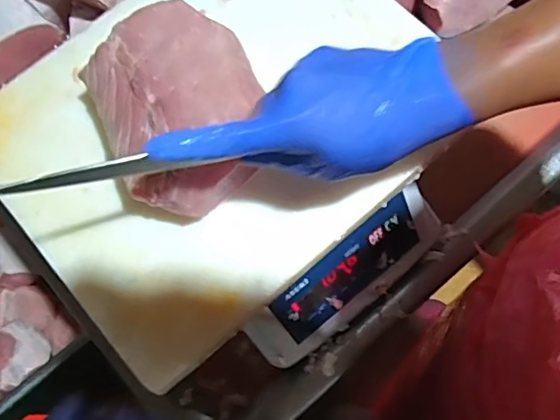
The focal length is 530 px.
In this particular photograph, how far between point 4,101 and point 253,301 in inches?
11.22

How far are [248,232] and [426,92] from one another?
0.584 feet

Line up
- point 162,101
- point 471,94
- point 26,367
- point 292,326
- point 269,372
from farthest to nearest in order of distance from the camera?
1. point 26,367
2. point 269,372
3. point 292,326
4. point 162,101
5. point 471,94

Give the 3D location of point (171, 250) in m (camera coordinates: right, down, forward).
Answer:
(-0.086, 0.033, 0.424)

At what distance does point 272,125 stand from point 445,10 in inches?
16.12

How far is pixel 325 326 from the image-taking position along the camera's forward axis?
52.7 cm

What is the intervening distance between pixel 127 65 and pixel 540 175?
442mm

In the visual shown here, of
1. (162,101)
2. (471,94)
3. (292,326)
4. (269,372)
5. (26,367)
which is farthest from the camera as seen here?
(26,367)

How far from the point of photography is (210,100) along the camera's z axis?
1.322ft

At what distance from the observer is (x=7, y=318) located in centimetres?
111.7

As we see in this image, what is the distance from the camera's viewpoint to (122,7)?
522 millimetres

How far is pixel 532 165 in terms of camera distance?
0.589 meters

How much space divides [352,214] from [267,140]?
12.5cm

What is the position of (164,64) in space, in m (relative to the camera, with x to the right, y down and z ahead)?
(-0.086, -0.108, 0.418)

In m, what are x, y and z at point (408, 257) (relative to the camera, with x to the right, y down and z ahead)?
(0.133, 0.050, 0.538)

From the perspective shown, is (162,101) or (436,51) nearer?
(436,51)

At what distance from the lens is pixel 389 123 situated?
330 mm

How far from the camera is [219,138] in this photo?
33.0 cm

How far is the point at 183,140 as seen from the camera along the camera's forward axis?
0.327 m

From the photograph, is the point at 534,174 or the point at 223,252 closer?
the point at 223,252

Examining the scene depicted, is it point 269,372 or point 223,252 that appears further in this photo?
point 269,372

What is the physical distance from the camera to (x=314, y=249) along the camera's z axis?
41.9 centimetres
